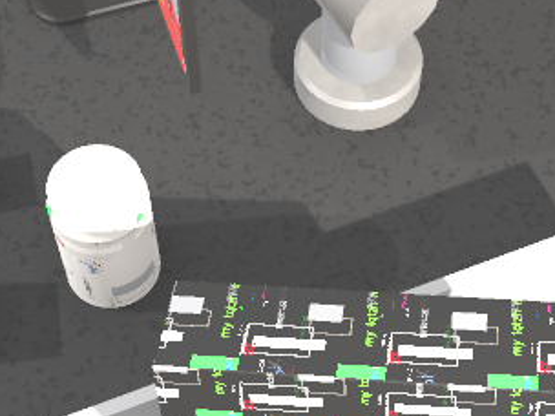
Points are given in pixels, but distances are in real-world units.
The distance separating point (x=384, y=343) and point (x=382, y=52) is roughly 355mm.
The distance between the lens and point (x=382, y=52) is 975mm.
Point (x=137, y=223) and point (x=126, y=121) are 180mm apart.
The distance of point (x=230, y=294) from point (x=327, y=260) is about 268mm.
